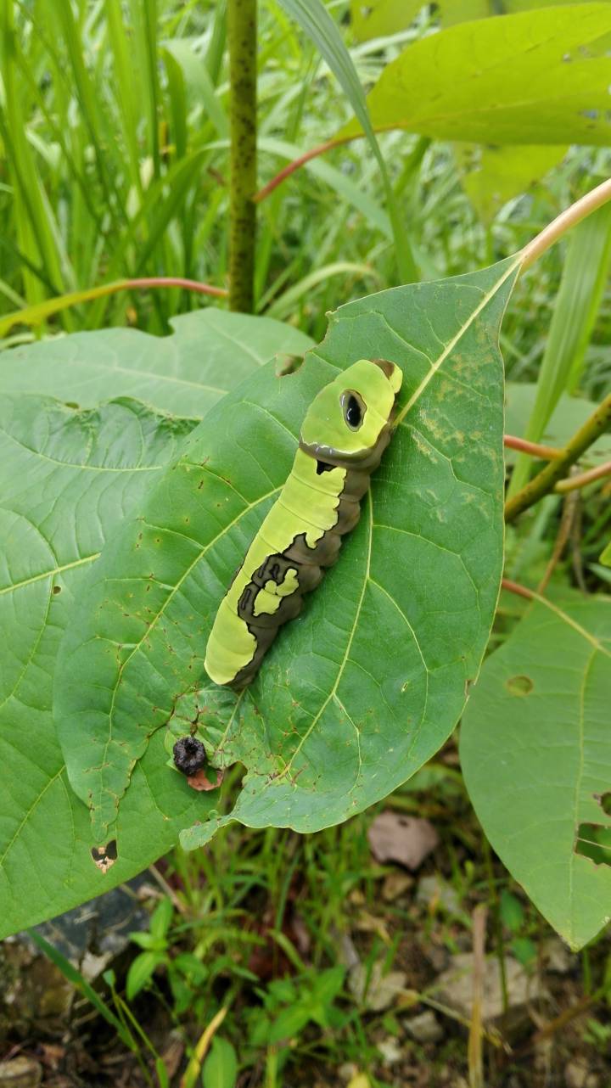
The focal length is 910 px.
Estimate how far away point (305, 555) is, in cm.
11.5
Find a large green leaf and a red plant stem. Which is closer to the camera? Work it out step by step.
Large green leaf: at (360, 612), depth ≈ 11.3 cm
Red plant stem: at (301, 163), depth ≈ 18.6 cm
Compare the depths: 11.3 < 18.6
Answer: large green leaf
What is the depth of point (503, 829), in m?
0.12
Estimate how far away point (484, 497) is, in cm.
10.2
